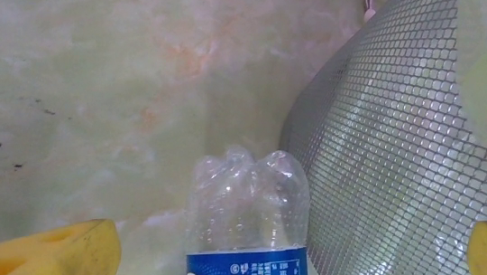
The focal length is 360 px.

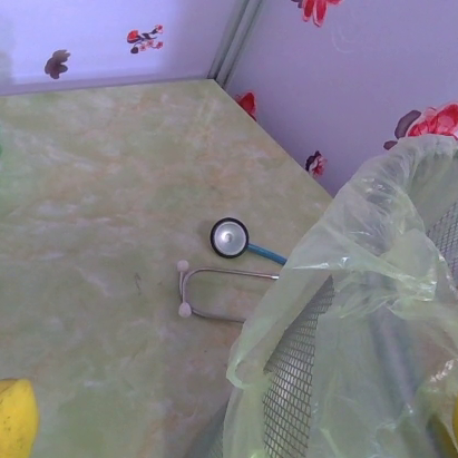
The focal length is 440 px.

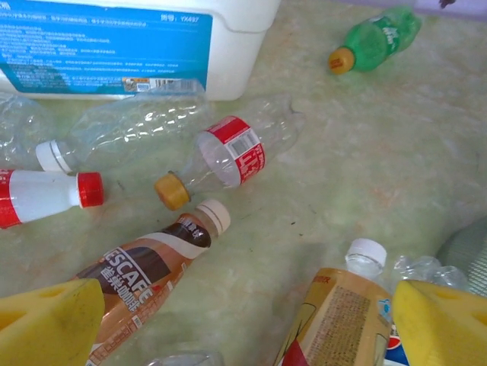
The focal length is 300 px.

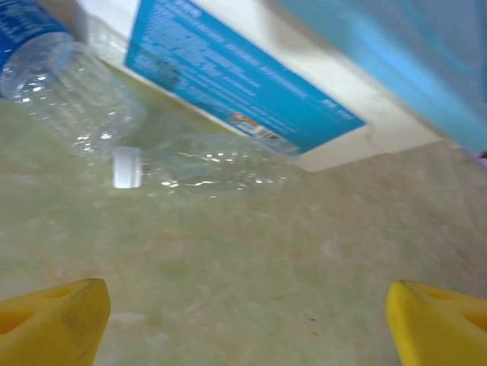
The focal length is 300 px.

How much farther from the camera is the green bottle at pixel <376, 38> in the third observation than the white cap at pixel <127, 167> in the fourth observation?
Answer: 15.1 cm
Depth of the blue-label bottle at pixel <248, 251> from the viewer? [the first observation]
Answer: Roughly 14.8 cm
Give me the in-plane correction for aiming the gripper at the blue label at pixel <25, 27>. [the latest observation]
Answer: Left 13.4 cm, then up 6.7 cm
